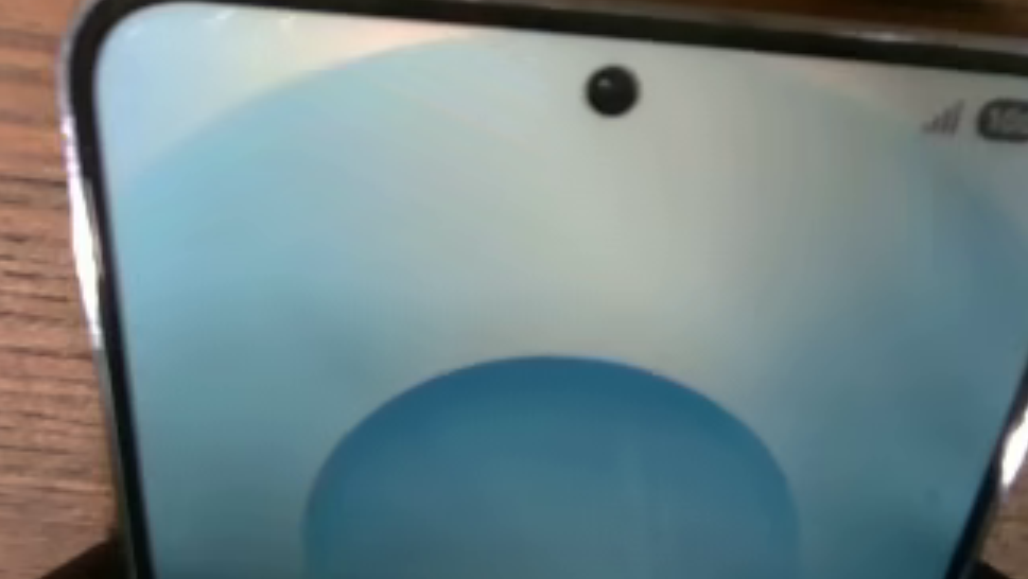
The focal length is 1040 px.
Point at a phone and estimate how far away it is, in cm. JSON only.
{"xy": [584, 281], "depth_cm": 7.1}
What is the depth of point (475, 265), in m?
0.070
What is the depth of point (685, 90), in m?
0.065
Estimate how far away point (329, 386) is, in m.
0.075
